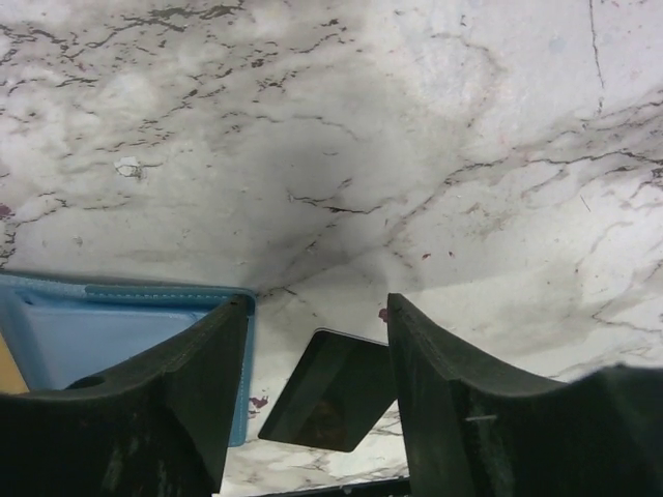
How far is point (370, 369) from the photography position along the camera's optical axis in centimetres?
18.2

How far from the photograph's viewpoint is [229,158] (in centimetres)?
12.1

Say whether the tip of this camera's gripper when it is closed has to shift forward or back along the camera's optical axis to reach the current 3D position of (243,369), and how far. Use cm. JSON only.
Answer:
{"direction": "forward", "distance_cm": 2.6}

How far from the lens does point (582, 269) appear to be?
15.6cm

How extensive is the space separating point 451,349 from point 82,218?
0.388 ft

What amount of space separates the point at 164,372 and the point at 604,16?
138mm

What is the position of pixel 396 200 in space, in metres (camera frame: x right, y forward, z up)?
(0.020, 0.133, 0.017)

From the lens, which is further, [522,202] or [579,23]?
[522,202]

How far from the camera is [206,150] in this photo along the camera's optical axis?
11.9 centimetres

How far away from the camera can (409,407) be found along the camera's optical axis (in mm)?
112

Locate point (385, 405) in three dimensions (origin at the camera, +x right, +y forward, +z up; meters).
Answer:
(0.025, 0.199, -0.076)

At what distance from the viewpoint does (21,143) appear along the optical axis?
11.4cm

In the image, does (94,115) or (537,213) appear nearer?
(94,115)

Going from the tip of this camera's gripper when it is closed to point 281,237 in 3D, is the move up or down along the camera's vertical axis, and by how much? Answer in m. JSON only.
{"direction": "up", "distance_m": 0.024}

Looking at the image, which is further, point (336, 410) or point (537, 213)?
point (336, 410)

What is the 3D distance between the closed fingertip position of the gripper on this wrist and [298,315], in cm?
1.5

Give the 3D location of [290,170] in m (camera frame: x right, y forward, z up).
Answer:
(-0.014, 0.125, 0.025)

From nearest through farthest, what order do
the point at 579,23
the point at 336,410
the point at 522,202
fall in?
the point at 579,23 < the point at 522,202 < the point at 336,410

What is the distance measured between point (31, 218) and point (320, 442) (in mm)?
167

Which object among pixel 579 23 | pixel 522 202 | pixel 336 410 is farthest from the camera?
pixel 336 410

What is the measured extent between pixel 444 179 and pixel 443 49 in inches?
1.52

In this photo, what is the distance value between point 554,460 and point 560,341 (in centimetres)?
15.6

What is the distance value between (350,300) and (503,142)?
0.253ft

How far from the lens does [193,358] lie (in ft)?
0.30

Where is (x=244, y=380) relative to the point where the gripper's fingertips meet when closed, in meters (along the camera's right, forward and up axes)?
(-0.034, 0.030, -0.038)

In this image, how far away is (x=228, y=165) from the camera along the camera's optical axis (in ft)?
0.40

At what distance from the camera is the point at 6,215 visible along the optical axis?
0.13m
